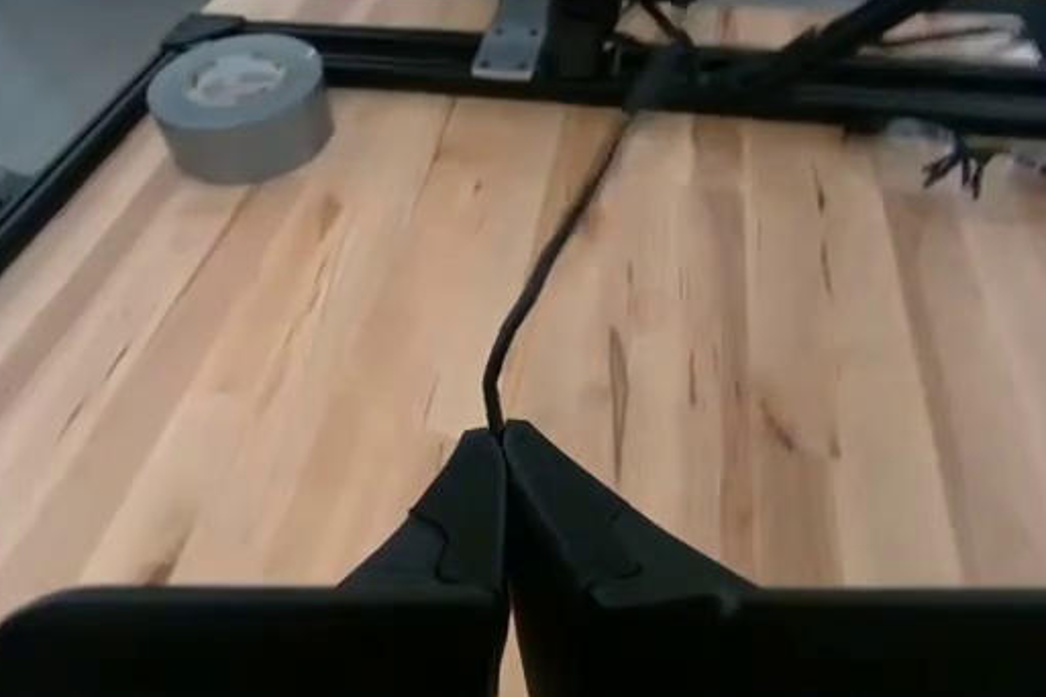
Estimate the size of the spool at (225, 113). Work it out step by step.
Physical size: about 12.1 cm
Edge pixels: (162, 129), (323, 89)
Apparent size = sqrt((323 - 162)^2 + (129 - 89)^2) = 166 px
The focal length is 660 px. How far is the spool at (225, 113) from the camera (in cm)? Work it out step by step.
Distance = focal length * physical size / apparent size = 660 * 12.1 / 166 = 48.1 cm
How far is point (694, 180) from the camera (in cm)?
46.9
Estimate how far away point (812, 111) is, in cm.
49.0
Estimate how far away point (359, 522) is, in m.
0.328
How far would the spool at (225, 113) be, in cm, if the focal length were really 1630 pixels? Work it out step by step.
Distance = focal length * physical size / apparent size = 1630 * 12.1 / 166 = 118.8 cm
